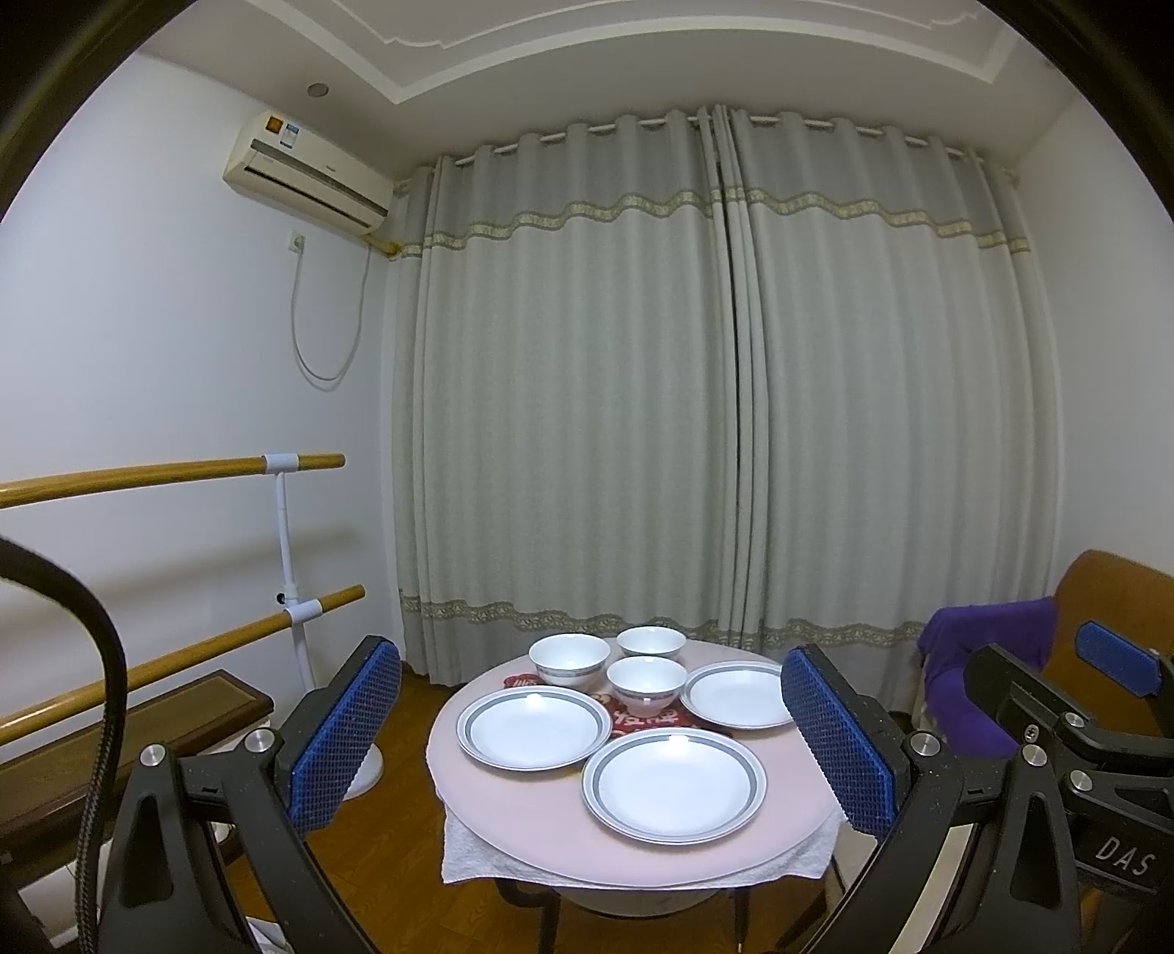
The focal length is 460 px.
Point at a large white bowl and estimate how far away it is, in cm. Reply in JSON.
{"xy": [642, 641], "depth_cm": 73.8}
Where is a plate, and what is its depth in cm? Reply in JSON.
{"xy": [658, 787], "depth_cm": 42.8}
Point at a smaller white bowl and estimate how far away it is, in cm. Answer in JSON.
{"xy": [637, 693], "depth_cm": 55.9}
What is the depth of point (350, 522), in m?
1.755
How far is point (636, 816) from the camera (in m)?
0.384
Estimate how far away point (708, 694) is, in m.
0.622
